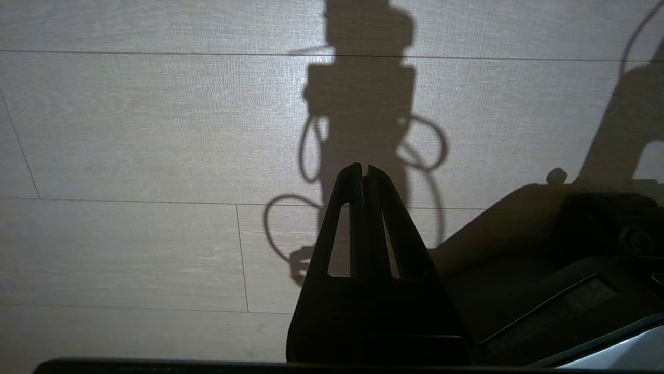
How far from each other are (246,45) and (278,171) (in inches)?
6.22

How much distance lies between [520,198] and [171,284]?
535 mm

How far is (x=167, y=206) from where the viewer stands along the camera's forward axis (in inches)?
18.87

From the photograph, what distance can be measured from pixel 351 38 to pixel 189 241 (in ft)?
1.182

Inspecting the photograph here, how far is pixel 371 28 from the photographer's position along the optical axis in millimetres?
385

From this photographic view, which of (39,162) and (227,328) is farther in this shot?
(227,328)

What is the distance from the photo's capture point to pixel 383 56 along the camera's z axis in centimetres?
39.7

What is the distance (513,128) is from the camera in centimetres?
42.7

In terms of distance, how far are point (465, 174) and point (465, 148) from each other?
0.036 m

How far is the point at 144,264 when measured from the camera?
20.48 inches

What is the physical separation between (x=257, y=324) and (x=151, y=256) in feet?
0.660

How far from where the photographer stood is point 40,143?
44.9cm

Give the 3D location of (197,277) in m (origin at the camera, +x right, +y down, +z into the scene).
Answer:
(-0.211, 0.134, 0.527)

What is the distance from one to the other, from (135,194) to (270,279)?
0.229 metres

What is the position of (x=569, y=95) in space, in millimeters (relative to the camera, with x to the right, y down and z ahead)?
(288, -117, 409)

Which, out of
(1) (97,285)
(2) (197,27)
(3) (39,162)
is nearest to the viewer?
(2) (197,27)

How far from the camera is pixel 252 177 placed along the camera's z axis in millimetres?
458

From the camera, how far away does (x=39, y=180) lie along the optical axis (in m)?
0.471

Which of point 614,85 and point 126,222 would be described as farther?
point 126,222

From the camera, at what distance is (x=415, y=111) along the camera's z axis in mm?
421

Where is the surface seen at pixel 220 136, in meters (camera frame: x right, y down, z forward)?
(-0.145, -0.071, 0.437)

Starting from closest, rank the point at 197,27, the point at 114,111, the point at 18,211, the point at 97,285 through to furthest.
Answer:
the point at 197,27, the point at 114,111, the point at 18,211, the point at 97,285
